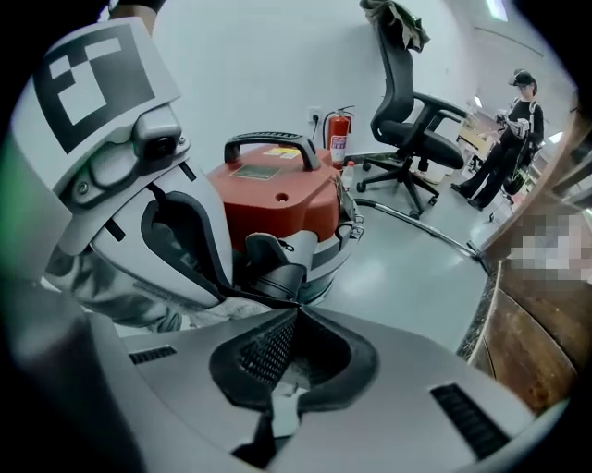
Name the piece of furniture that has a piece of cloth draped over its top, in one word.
Chair

Distance between the spot at pixel <212, 152> and the fire extinguisher at pixel <337, 139> please
Roughly 754 mm

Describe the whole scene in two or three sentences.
A wide-angle view shows a room with white walls and a pale, shiny floor, with grey and black gripper parts and a black-and-white square marker in the foreground. Behind them are a red-topped machine with a black handle, a red fire extinguisher against the wall and a black office chair with cloth over its top. On the right, a person in dark clothes and a cap stands in the background, near a brown wooden surface.

Next: depth of the spot at pixel <212, 152> minus depth of the spot at pixel <414, 302>.
Roughly 216 mm

Determine the additional camera distance of the fire extinguisher at pixel <337, 139> over the spot at pixel <349, 281>.
Roughly 273 mm

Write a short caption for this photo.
A gripper's fisheye view of a room with a red-topped machine, an office chair and a person standing in the background.

Tell me the distance from the viewpoint to the spot at pixel <210, 224>.
Roughly 98 mm

